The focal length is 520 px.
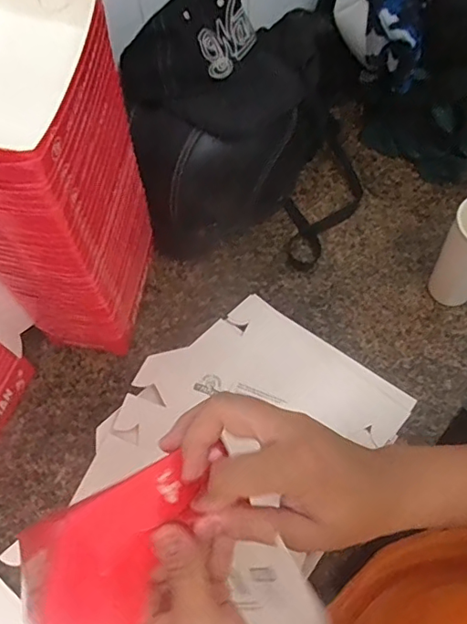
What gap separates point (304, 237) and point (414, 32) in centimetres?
31.9

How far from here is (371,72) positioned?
2.725ft

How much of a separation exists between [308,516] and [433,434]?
439mm

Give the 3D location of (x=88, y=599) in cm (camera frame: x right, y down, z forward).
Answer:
(-7.6, 15.2, 26.5)

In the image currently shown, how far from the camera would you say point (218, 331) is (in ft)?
2.415

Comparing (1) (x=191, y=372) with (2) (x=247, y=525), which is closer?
(2) (x=247, y=525)

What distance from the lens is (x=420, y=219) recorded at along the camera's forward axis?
0.826 meters

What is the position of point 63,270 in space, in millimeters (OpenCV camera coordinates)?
(-169, -39, 539)

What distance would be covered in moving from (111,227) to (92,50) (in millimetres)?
185

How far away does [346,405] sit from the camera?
680 mm

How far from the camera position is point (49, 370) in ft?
2.388

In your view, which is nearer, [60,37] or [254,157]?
[60,37]

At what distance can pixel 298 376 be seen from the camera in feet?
2.300

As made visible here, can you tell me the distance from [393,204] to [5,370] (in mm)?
624

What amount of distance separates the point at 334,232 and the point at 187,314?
0.867 feet

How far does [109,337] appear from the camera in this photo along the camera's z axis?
677mm

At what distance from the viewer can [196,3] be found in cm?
64.3

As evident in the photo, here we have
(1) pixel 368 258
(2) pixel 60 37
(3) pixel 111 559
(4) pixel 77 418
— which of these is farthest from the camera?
(1) pixel 368 258

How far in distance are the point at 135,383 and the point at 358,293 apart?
1.153 ft

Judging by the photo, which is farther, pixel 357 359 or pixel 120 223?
pixel 357 359

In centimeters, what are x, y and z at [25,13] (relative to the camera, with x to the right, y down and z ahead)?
(-17.8, -25.6, 49.3)

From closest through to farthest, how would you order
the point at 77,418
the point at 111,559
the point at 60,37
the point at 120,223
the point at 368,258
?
the point at 111,559, the point at 60,37, the point at 120,223, the point at 77,418, the point at 368,258

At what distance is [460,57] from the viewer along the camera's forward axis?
802 millimetres
